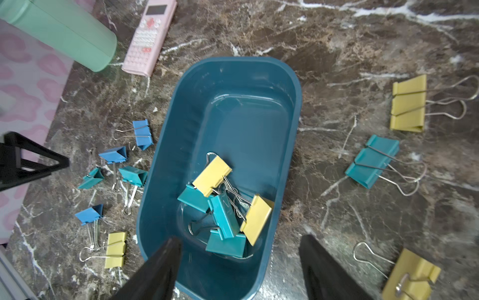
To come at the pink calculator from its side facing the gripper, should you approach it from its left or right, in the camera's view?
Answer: right
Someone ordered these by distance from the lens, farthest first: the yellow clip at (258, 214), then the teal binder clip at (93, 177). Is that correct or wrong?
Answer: wrong
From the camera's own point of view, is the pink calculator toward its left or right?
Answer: left
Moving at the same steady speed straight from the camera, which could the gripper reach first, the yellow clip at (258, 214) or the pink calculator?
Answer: the yellow clip
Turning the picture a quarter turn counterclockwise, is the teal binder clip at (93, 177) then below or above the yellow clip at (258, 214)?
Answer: below
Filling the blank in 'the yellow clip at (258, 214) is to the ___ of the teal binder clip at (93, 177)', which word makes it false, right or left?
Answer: left
